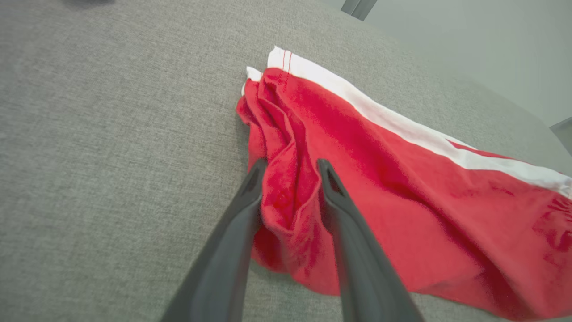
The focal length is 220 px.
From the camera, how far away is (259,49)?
188 millimetres

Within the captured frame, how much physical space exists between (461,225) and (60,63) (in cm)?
26.9

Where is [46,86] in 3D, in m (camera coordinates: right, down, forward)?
(-0.135, -0.038, 0.117)

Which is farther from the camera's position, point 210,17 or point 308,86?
point 210,17

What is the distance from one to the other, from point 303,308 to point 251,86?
141 millimetres

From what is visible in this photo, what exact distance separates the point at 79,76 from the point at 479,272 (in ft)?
0.918

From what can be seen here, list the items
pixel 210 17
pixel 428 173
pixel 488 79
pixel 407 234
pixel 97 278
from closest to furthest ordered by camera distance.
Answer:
pixel 97 278 < pixel 407 234 < pixel 428 173 < pixel 210 17 < pixel 488 79

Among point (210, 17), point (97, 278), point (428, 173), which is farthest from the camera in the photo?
point (210, 17)

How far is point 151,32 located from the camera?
0.516 feet

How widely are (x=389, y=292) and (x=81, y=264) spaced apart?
12.4 centimetres

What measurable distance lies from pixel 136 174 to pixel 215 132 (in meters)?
0.049

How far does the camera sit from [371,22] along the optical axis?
60.2 cm

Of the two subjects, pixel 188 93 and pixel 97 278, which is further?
pixel 188 93

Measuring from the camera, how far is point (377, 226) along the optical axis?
0.129m

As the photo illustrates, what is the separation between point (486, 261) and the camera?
0.454 feet

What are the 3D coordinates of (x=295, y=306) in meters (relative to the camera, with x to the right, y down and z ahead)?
(0.005, 0.082, 0.115)

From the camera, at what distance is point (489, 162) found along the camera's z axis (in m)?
0.181

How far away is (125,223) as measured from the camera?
0.341 ft

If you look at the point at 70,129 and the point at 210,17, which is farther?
the point at 210,17

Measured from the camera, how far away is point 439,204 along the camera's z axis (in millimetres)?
140

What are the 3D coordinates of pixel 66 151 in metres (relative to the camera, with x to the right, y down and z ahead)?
(-0.112, -0.001, 0.107)

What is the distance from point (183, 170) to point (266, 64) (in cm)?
11.0

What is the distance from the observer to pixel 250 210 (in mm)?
78
